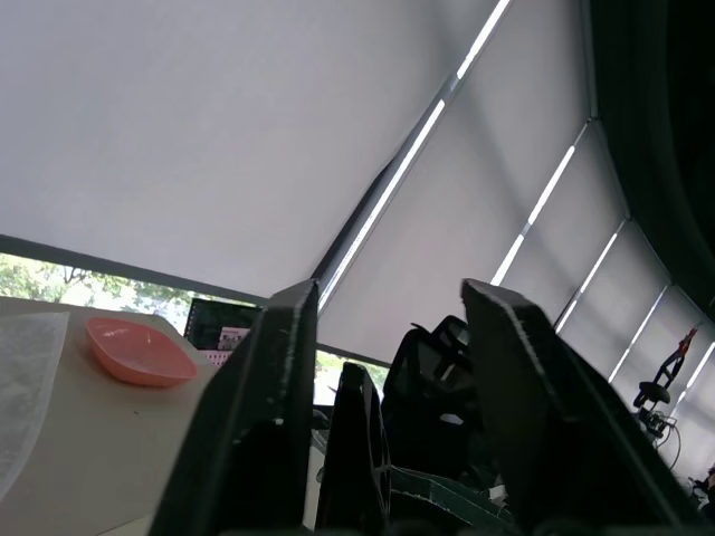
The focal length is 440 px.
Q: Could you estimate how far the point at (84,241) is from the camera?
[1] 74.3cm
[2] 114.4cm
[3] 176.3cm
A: [1]
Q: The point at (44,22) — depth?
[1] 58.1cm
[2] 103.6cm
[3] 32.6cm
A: [1]
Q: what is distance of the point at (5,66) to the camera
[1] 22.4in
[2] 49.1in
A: [1]
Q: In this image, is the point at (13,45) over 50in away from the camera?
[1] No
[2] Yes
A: [1]
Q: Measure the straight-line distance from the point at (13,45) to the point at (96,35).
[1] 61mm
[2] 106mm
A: [2]
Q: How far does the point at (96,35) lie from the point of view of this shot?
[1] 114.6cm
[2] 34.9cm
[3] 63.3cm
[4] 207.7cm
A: [3]
